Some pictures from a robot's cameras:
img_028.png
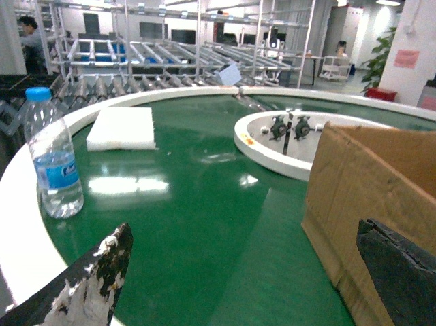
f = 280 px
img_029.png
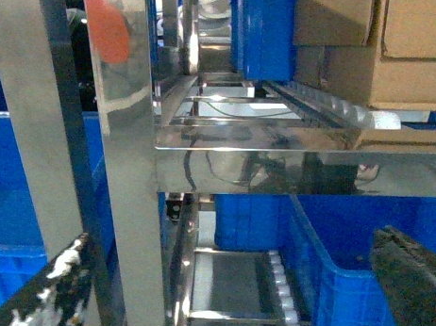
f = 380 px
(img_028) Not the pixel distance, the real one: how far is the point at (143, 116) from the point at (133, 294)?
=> 65.8cm
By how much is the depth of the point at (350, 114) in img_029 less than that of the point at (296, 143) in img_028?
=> 76.0cm
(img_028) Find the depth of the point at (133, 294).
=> 35.3cm
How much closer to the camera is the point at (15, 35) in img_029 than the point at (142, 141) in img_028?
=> 52.6cm
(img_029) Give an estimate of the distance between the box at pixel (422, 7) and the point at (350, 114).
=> 10.9cm
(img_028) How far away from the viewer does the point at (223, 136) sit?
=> 89.4cm
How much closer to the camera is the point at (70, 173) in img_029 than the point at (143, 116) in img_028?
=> 62.7cm
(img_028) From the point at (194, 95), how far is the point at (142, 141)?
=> 71.6cm
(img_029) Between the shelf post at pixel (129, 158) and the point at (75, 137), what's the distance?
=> 4.6cm
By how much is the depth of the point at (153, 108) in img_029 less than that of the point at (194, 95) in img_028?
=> 115.0cm
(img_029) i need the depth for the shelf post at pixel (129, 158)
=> 26.2cm
